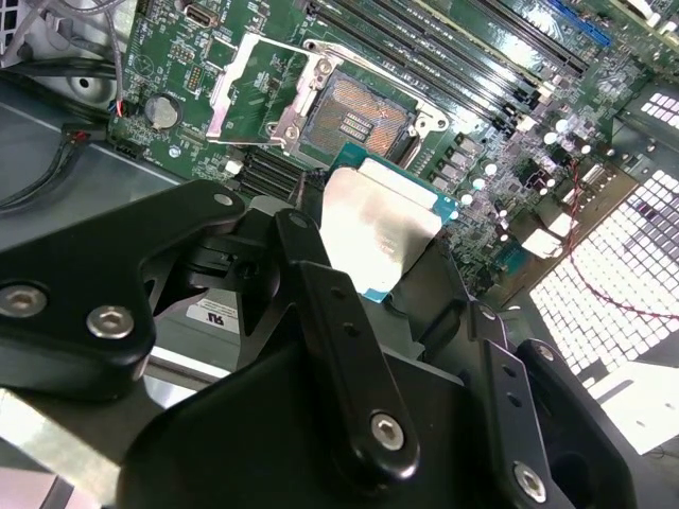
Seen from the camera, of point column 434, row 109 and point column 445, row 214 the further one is point column 434, row 109.
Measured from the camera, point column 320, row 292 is 0.09 metres away.
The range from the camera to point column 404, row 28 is 0.24 metres.
